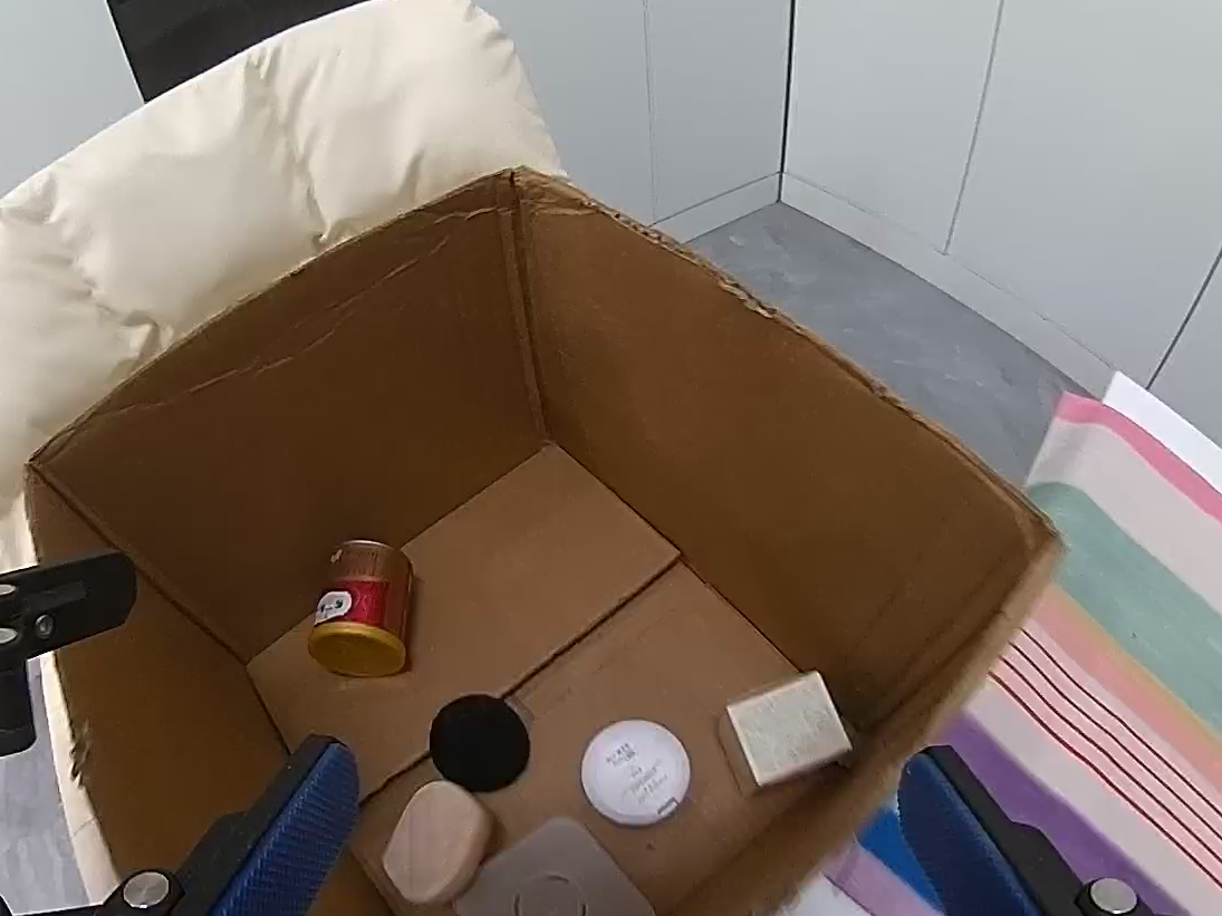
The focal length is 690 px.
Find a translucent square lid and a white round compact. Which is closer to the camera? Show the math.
Translucent square lid: pixel (555, 908), depth ≈ 30.4 cm
White round compact: pixel (635, 772), depth ≈ 34.7 cm
Compare the depths: 30.4 < 34.7
Closer to the camera: translucent square lid
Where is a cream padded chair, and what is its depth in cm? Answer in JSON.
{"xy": [198, 186], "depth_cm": 34.2}
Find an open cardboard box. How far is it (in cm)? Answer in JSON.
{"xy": [867, 476], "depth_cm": 24.7}
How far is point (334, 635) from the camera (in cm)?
35.1
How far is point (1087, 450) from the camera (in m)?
0.416
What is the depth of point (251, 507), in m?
0.332
